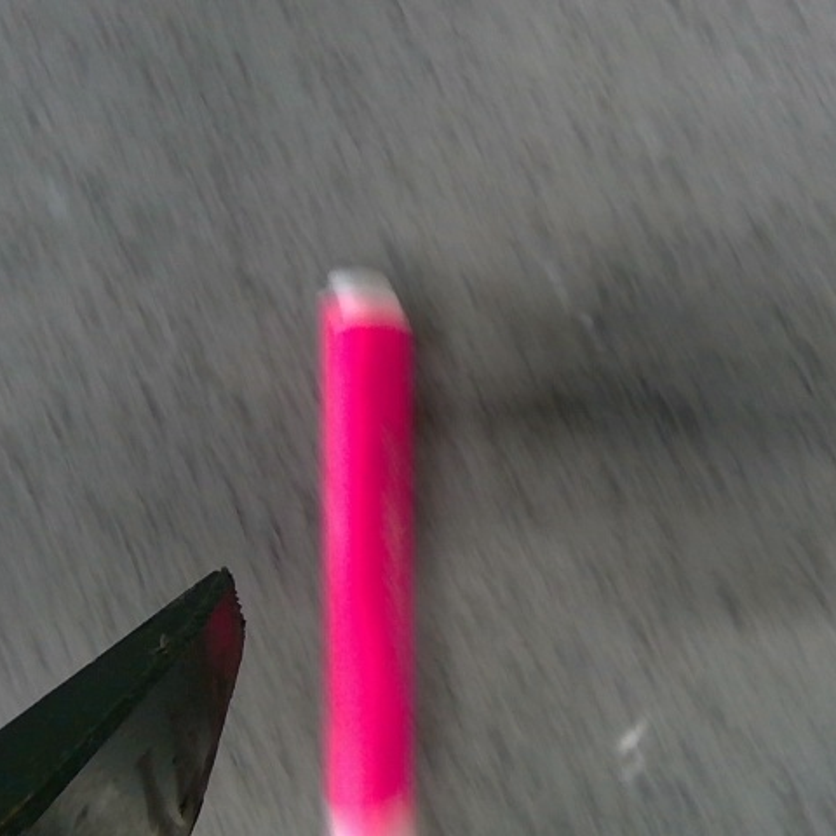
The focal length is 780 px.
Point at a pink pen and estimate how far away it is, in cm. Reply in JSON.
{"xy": [366, 331], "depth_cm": 15.6}
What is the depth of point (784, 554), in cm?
15.2
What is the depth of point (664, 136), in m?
0.16
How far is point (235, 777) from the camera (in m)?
0.16
